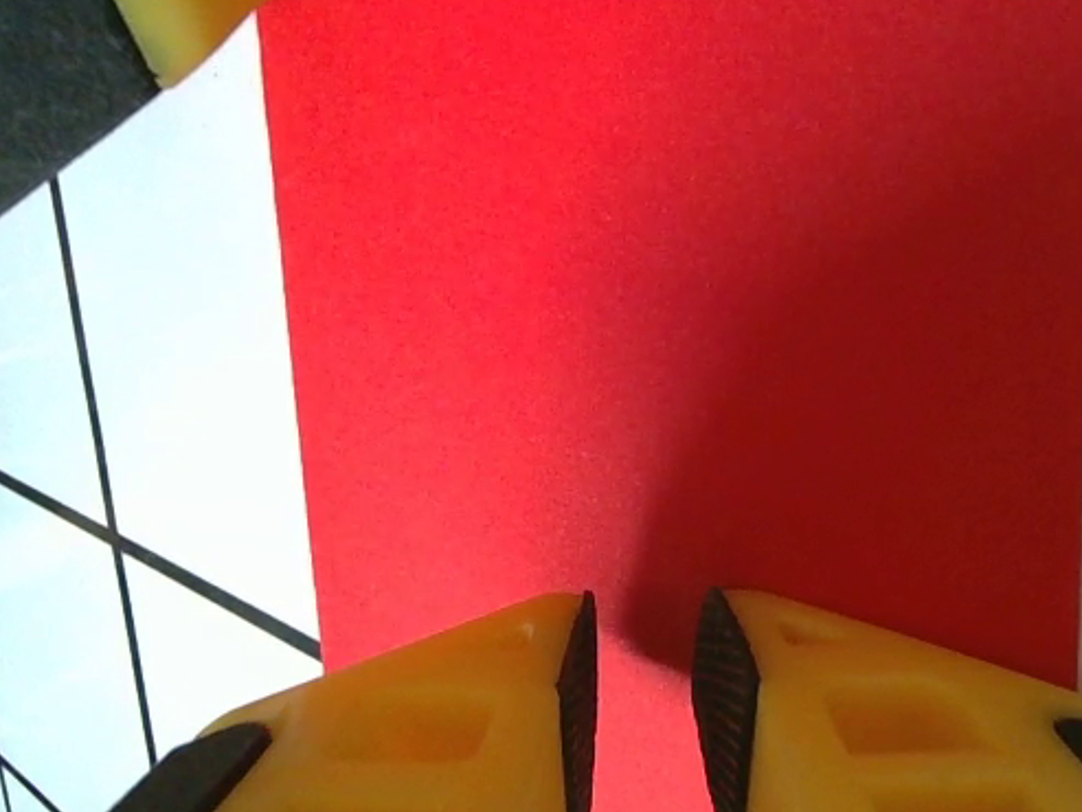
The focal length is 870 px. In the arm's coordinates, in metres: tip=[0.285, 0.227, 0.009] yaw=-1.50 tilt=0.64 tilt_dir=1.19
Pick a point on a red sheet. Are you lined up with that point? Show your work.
Red sheet: pixel (681, 91)
Going straight down, the gripper lands at: (672, 623)
Error right in the image ≈ 0.003 m
Error up in the image ≈ 0.056 m
Image right, in the arm's axes = (cos(yaw), sin(yaw)) = (cos(-1.50), sin(-1.50)) = (0.071, -0.997)
Image up, in the arm's axes = (-sin(yaw), cos(yaw)) = (0.997, 0.071)
Move = error right × image right + error up × image up = 0.003 × (0.071, -0.997) + 0.056 × (0.997, 0.071) = (0.056, 0.001) m
Target = tip + move = (0.285, 0.227) + (0.056, 0.001) = (0.341, 0.228) m
Length of the move = √(0.056² + 0.001²) = 0.056 m
Lined up (within 0.02 m)? 0.056 ≥ 0.02, so no
